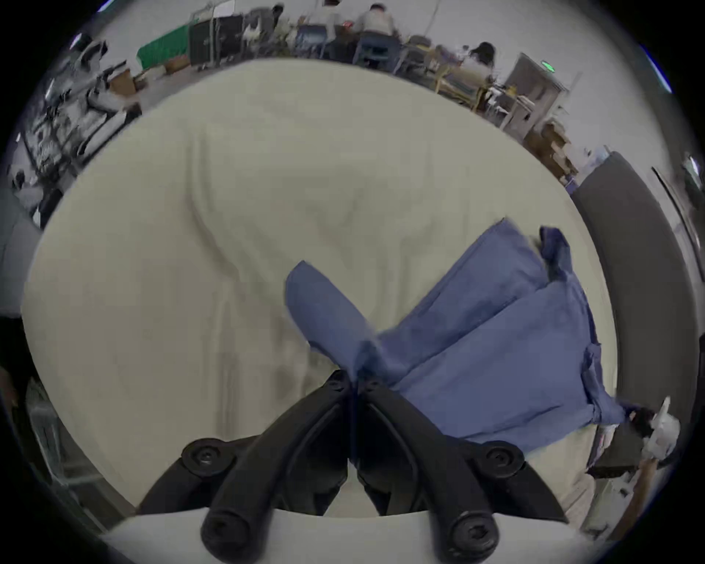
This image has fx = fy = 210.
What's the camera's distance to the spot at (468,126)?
48.6 cm

